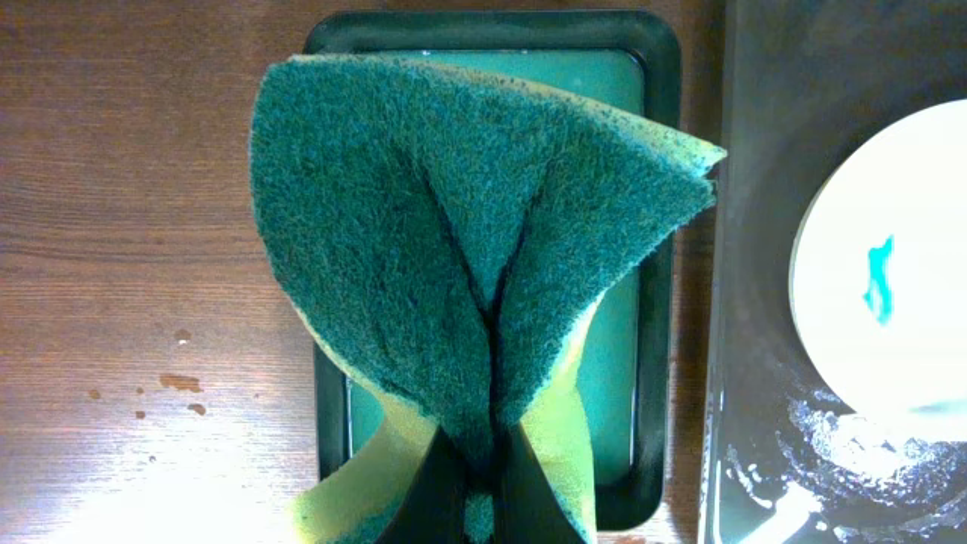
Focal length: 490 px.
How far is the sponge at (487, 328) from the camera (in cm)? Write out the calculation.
Real span ≈ 6.6 cm
Edges: (487, 74), (487, 473)
Apparent span = 473 - 74 = 399 px
Distance = focal length * real span / apparent span = 490 * 6.6 / 399 = 8.1 cm
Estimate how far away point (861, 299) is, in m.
0.288
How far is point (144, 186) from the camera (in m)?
0.294
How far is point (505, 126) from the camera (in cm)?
7.7
